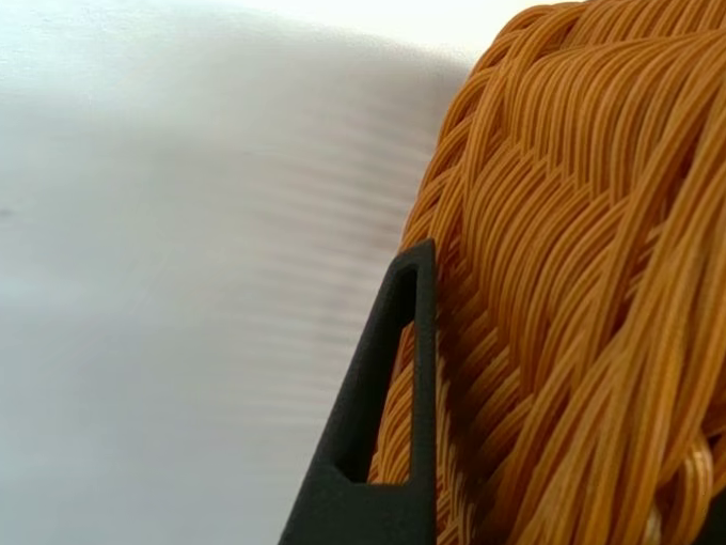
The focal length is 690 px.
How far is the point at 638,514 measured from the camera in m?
0.060

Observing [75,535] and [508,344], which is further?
[75,535]

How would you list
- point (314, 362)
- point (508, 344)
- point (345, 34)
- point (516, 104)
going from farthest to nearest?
point (314, 362), point (345, 34), point (516, 104), point (508, 344)

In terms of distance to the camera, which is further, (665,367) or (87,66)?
(87,66)

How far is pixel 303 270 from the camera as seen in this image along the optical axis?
0.210 metres

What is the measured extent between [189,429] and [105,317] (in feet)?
0.135

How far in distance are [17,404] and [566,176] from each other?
0.156 m

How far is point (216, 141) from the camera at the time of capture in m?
0.191

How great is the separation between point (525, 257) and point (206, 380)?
5.35 inches

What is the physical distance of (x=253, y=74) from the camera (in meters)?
0.191

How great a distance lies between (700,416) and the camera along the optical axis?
58mm

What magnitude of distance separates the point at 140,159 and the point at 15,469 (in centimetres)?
8.7

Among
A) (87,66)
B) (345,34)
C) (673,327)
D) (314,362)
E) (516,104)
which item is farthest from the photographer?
(314,362)

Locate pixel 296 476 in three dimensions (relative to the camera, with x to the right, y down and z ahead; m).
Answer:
(-0.021, 0.066, 0.226)

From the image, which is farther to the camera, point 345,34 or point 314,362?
point 314,362

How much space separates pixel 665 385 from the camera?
57 millimetres

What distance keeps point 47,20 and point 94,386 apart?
9.1 cm

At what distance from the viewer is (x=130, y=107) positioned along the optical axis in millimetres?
181

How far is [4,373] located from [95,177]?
5.4cm

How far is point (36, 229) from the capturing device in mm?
179

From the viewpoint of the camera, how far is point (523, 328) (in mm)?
88

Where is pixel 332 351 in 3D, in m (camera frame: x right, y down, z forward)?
(-0.009, 0.025, 0.221)

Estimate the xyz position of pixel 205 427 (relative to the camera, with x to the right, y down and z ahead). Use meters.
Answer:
(-0.046, 0.046, 0.210)
